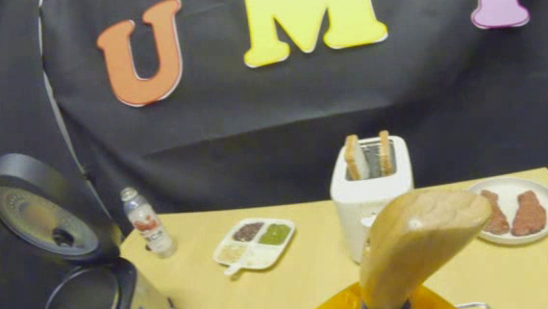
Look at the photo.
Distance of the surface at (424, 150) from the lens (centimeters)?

The distance from the camera to the surface at (424, 150) is 75 centimeters.

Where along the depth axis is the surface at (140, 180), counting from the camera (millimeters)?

Seen from the camera, the surface at (140, 180) lies at a depth of 935 millimeters.

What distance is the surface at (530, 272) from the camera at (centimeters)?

Along the camera's viewing axis, the surface at (530, 272) is 32 centimeters out.

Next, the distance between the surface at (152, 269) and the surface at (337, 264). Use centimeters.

A string stretched from the surface at (152, 269) to the surface at (337, 264) would measure 44 centimeters.

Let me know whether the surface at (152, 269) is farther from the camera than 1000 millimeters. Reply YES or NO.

NO.

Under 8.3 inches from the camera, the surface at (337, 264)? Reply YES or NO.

NO.

